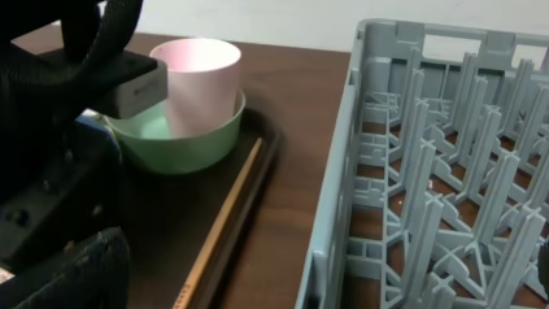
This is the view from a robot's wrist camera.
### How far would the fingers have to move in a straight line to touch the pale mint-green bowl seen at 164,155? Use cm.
~27.0 cm

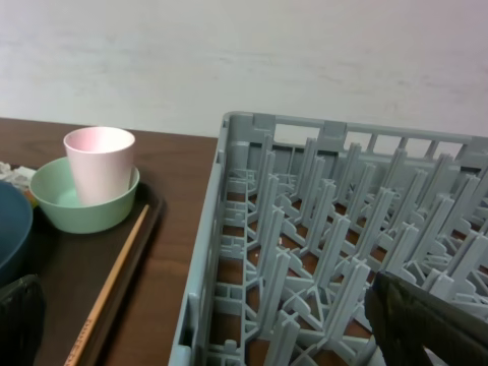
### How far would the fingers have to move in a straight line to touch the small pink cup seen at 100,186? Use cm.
~28.2 cm

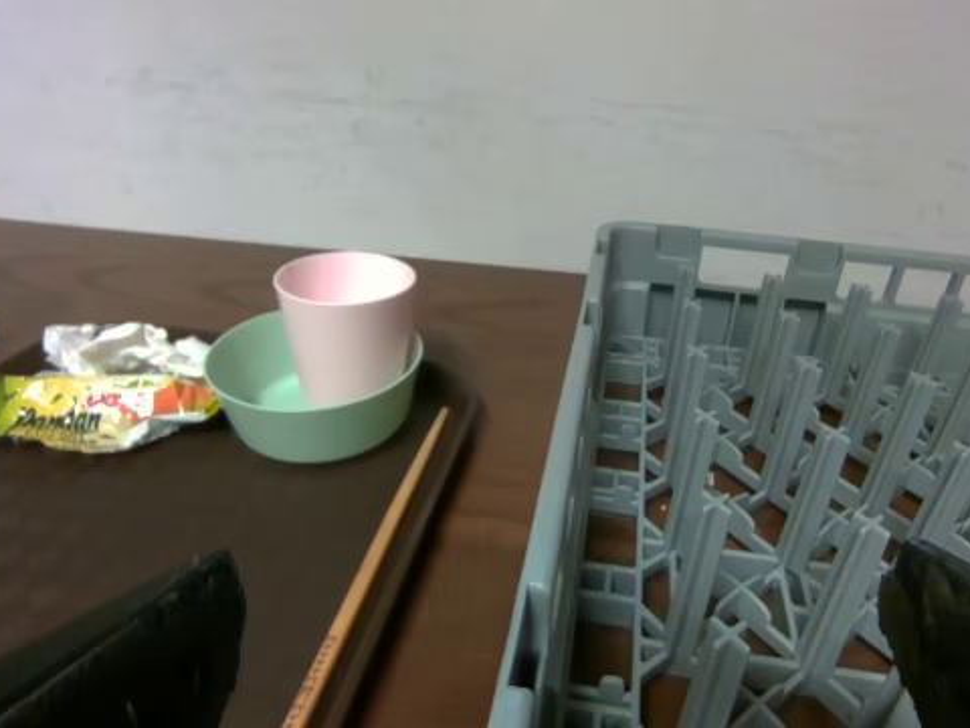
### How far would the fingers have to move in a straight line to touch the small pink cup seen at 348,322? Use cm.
~26.9 cm

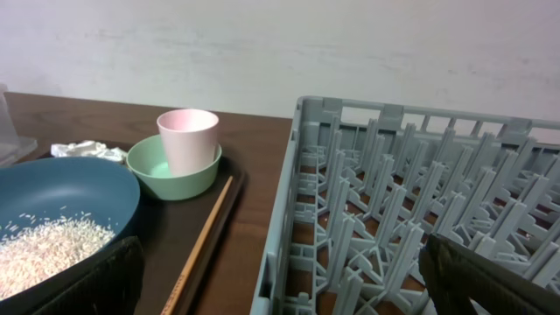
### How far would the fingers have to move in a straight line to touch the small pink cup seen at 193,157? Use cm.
~27.8 cm

